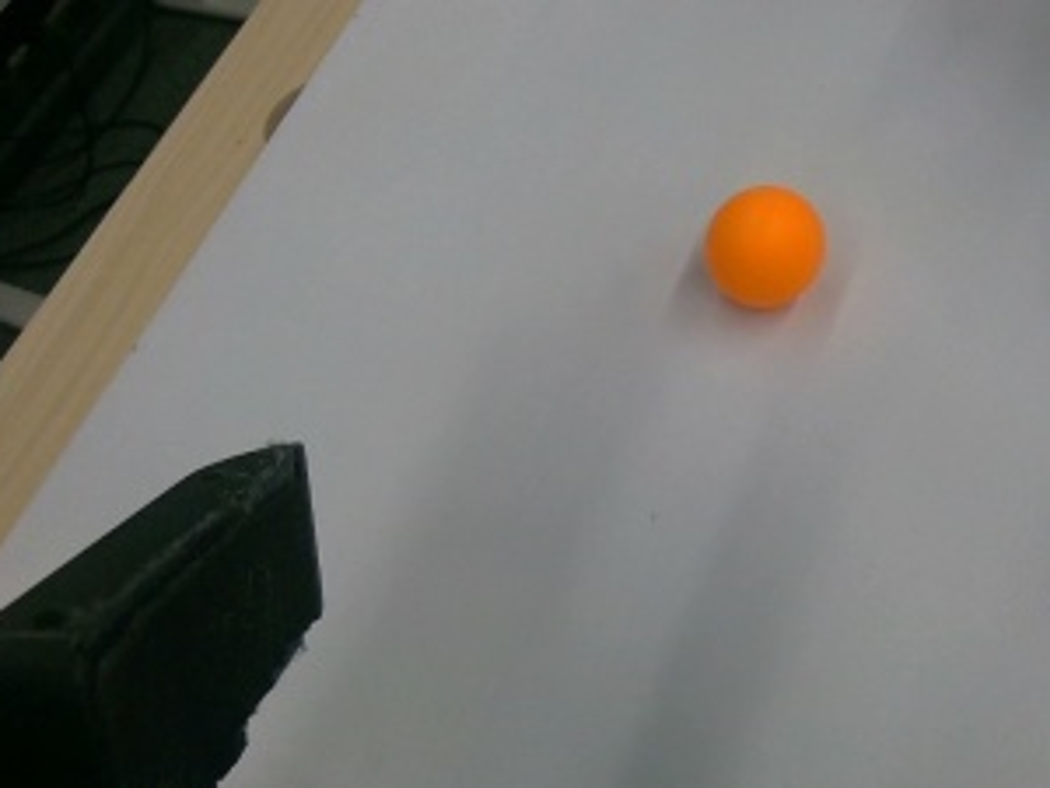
1. What's the ball at (x=764, y=246)'s width? Tell me briefly.
A grasp on the ball at (x=764, y=246) requires a jaw opening of about 1.6 in.
